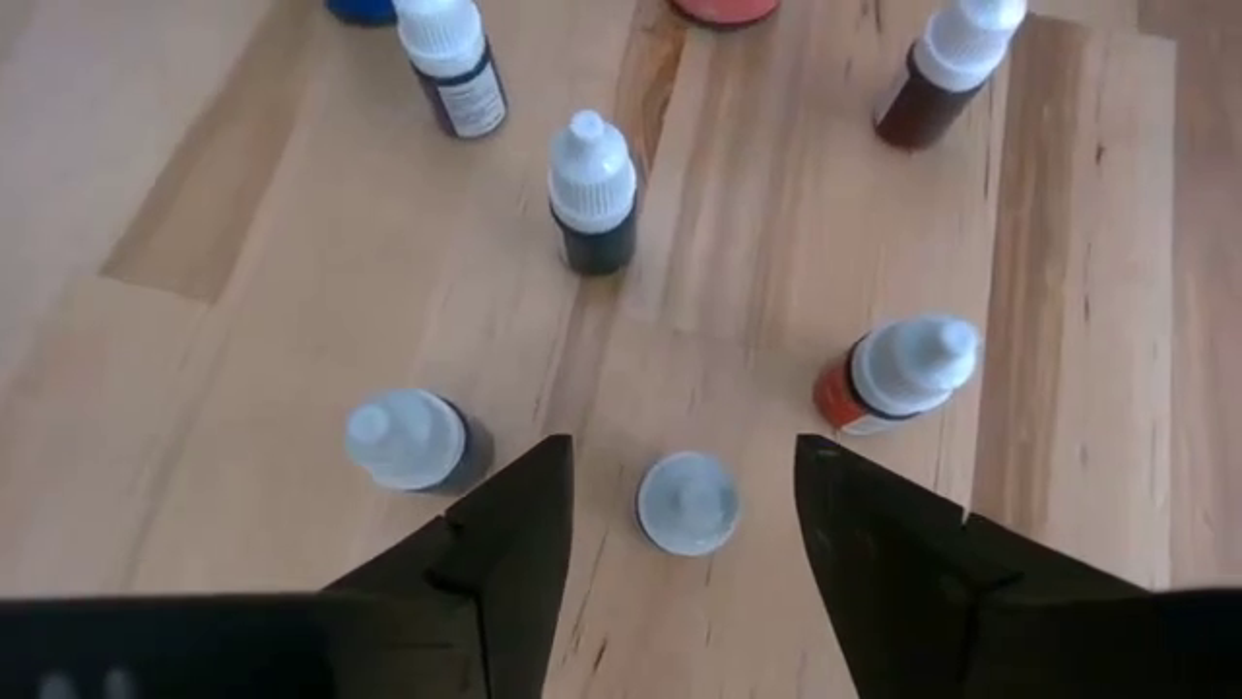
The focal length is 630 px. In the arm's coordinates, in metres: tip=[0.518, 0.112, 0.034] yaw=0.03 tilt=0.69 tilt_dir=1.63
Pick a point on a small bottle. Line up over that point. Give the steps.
Small bottle: at (955, 57)
Where the gripper would land: (691, 458)
Offset right in the image: about 0.060 m
Offset up in the image: about 0.086 m
Image right, in the arm's axes = (cos(yaw), sin(yaw)) = (cos(0.03), sin(0.03)) = (1.000, 0.030)
Image up, in the arm's axes = (-sin(yaw), cos(yaw)) = (-0.030, 1.000)
Move = offset right * image right + offset up * image up = 0.060 * (1.000, 0.030) + 0.086 * (-0.030, 1.000) = (0.057, 0.088) m
Goal = tip + move = (0.518, 0.112) + (0.057, 0.088) = (0.575, 0.200) m
Distance to move = sqrt(0.057^2 + 0.088^2) = 0.105 m
Lined up to begin with (within 0.02 m)? 0.105 >= 0.02, so no
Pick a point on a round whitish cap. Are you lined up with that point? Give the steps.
Round whitish cap: at (592, 177)
Where the gripper would land: (691, 458)
Offset right in the image: about -0.017 m
Offset up in the image: about 0.052 m
Image right, in the arm's axes = (cos(yaw), sin(yaw)) = (cos(0.03), sin(0.03)) = (1.000, 0.030)
Image up, in the arm's axes = (-sin(yaw), cos(yaw)) = (-0.030, 1.000)
Move = offset right * image right + offset up * image up = -0.017 * (1.000, 0.030) + 0.052 * (-0.030, 1.000) = (-0.019, 0.051) m
Goal = tip + move = (0.518, 0.112) + (-0.019, 0.051) = (0.499, 0.163) m
Distance to move = sqrt((-0.019)^2 + 0.051^2) = 0.054 m
Lined up (within 0.02 m)? 0.054 >= 0.02, so no
